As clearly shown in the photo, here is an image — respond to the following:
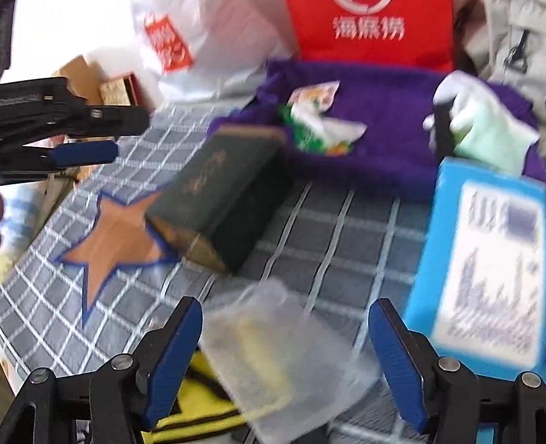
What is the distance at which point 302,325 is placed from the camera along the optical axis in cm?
20.6

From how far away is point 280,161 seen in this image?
0.859 feet

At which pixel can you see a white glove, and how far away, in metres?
[466,95], 0.232 metres

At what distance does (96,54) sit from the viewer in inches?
28.10

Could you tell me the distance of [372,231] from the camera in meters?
0.24

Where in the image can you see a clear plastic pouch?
(279, 357)

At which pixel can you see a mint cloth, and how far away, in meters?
(491,140), 0.212 meters

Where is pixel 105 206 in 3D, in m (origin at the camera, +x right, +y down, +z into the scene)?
(-0.222, -0.021, 0.358)

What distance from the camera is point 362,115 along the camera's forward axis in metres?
0.34

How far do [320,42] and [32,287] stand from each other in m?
0.52

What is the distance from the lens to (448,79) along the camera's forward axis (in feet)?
0.85

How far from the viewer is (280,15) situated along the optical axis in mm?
450

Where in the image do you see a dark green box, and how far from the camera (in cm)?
(220, 194), 22.2 cm

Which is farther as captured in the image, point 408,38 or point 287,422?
point 408,38

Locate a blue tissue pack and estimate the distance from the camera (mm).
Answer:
(491, 263), 138 mm

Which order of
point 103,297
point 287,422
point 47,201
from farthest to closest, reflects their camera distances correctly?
point 47,201 > point 103,297 > point 287,422

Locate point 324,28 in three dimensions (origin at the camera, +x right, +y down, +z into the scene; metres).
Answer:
(0.069, -0.269, 0.357)

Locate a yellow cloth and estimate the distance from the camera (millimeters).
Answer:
(200, 411), 147 millimeters

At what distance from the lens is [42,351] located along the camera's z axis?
23.8cm

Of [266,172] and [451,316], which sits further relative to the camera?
[266,172]

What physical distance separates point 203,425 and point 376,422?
0.339ft

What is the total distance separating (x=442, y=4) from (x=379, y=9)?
0.269 feet

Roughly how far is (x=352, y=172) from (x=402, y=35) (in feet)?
0.74
